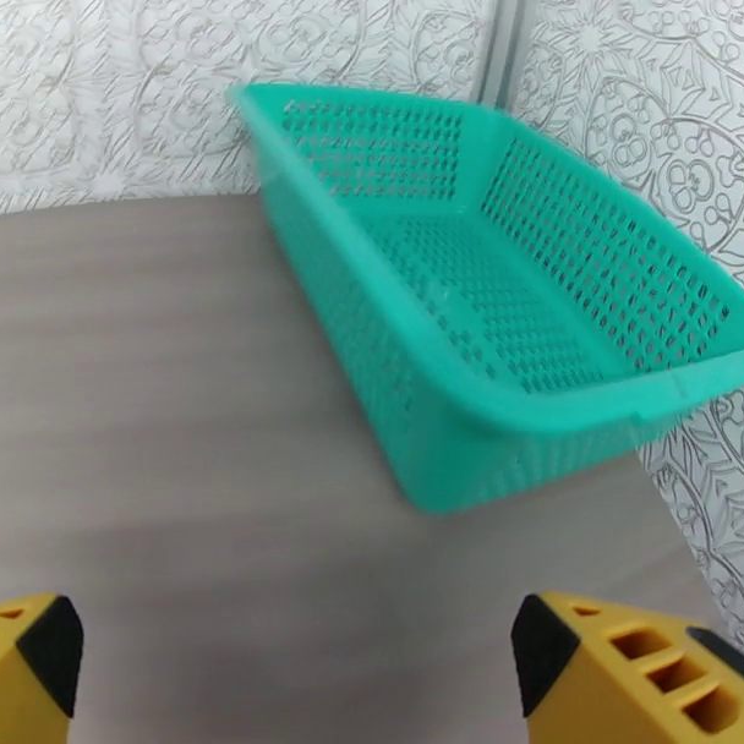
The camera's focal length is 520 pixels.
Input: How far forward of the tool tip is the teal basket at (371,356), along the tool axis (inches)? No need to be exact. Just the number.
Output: 5
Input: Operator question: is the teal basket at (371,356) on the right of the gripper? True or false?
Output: true
